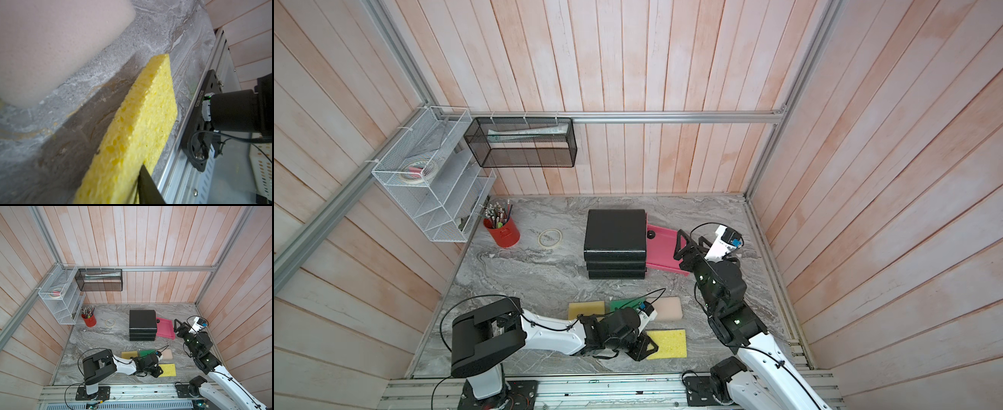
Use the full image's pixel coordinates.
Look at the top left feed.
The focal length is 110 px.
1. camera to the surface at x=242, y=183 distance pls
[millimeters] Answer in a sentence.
The surface at x=242, y=183 has a depth from the camera of 360 millimeters.
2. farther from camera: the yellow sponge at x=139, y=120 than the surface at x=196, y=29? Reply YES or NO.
NO
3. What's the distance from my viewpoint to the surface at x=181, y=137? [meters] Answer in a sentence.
In this image, the depth of the surface at x=181, y=137 is roughly 0.18 meters.
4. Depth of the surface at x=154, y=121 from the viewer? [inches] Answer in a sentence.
The surface at x=154, y=121 appears at a camera distance of 4 inches.
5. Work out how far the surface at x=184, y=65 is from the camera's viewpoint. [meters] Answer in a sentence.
Along the camera's viewing axis, the surface at x=184, y=65 is 0.21 meters out.
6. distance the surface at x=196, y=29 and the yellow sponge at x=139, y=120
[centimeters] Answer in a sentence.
The actual distance between the surface at x=196, y=29 and the yellow sponge at x=139, y=120 is close to 27 centimeters.
